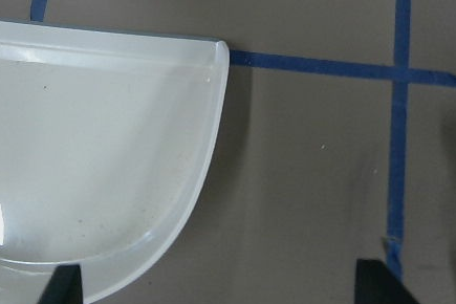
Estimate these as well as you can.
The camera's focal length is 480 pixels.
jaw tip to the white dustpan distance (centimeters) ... 17.7
